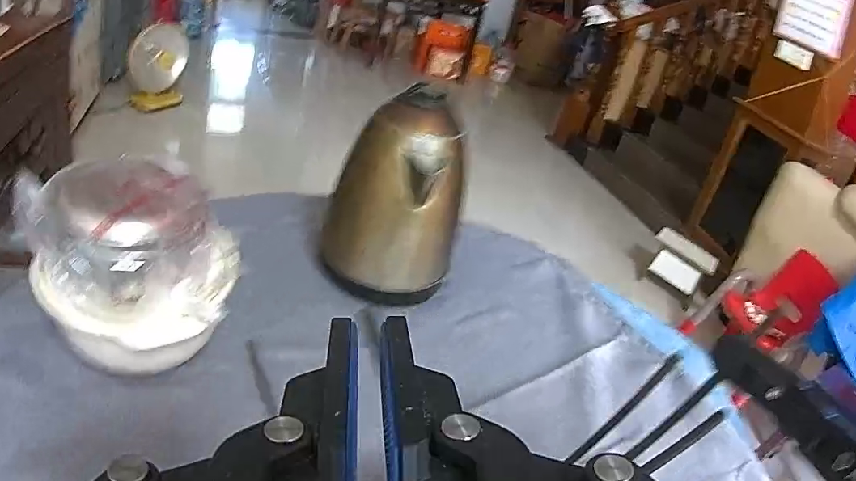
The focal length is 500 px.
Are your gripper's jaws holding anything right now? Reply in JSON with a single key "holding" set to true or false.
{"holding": false}

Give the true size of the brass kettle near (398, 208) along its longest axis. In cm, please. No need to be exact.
Around 24cm.

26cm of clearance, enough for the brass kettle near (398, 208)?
Yes.

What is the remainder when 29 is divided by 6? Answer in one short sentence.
The remainder is 5.

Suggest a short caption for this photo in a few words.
Gripper reaching over a covered table

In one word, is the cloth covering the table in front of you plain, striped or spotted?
Plain

